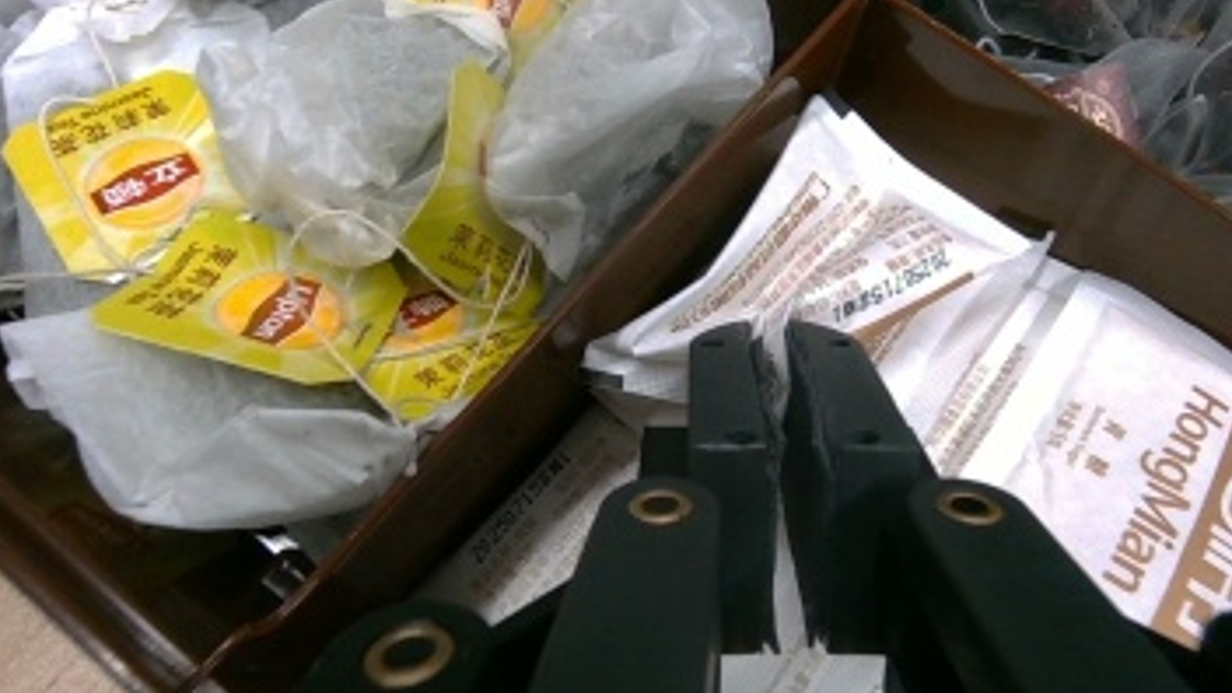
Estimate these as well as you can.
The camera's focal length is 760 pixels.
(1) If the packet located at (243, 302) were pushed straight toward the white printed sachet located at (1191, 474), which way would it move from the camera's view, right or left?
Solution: right
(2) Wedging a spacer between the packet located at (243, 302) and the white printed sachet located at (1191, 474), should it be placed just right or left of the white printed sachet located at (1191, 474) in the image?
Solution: left
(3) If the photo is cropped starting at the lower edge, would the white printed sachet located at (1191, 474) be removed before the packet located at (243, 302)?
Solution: yes
